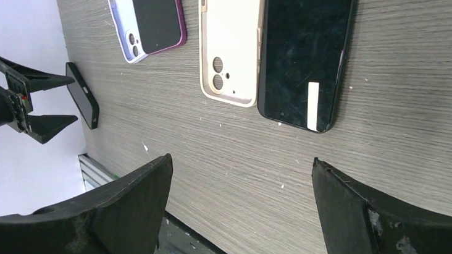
Which direction and how far sideways to align the fingertips with the beige case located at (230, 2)? (Unit: cm) Round it.

Left 1 cm

How far is the beige case in front of your fingers, counting only the gripper's forward direction? (Unit: cm) Round it.

~16 cm

